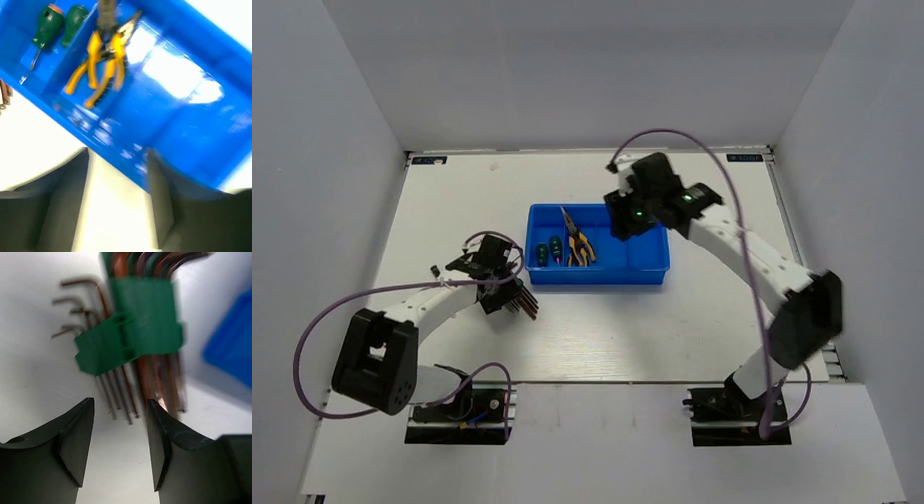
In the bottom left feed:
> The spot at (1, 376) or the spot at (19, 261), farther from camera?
The spot at (1, 376).
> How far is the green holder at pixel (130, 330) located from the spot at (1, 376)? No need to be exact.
About 4 in.
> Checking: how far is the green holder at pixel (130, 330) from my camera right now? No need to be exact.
About 5 in.
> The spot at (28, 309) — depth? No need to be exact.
About 5 in.
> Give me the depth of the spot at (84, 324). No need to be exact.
About 6 in.
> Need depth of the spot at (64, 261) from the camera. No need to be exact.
About 5 in.
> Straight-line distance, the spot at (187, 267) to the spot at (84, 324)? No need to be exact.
About 3 in.
